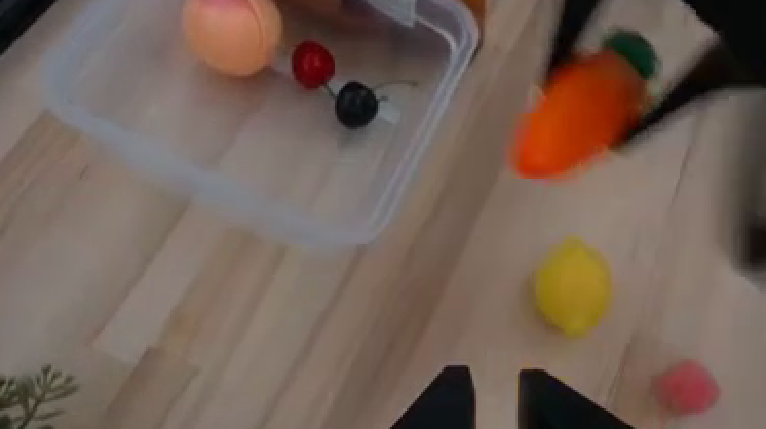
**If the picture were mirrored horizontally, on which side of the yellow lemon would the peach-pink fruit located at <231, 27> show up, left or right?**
Right

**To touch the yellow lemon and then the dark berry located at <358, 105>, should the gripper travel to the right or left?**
Left

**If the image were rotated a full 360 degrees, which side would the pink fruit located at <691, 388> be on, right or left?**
Right

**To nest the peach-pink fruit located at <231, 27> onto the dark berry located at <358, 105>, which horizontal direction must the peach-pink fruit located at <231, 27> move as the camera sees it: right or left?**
Right

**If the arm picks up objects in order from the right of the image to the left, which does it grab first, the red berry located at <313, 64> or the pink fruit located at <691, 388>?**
The pink fruit

